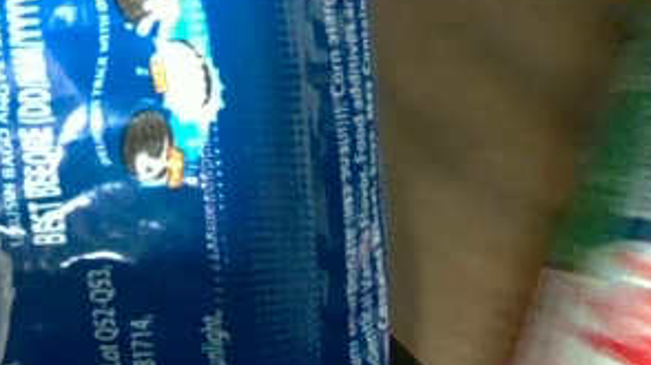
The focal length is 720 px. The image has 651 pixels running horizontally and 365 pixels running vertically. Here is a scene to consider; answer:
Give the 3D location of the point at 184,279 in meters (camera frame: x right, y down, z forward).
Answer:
(-0.014, 0.010, 0.070)

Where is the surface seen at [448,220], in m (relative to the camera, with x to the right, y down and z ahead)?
(0.021, 0.007, 0.138)

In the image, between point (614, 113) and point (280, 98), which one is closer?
point (280, 98)

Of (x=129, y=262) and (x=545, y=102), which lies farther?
(x=545, y=102)

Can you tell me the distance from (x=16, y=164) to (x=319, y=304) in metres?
0.034

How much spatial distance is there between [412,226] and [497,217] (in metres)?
0.016

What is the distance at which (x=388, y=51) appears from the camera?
0.127 m

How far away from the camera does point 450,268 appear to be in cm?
14.1

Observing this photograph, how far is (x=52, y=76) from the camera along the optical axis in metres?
0.067

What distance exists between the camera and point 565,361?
0.129 m

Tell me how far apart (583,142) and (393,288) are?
43 millimetres

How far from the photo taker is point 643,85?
0.126m

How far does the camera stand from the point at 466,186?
137 millimetres

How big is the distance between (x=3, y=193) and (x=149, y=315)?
0.063 feet

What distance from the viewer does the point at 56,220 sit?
69mm

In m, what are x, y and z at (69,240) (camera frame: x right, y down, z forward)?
(-0.025, 0.006, 0.069)

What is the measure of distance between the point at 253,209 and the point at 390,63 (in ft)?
0.208

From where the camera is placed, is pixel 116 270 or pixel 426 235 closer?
pixel 116 270

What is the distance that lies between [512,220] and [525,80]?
26mm

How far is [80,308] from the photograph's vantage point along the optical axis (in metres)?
0.070

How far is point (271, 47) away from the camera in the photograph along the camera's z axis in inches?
2.78
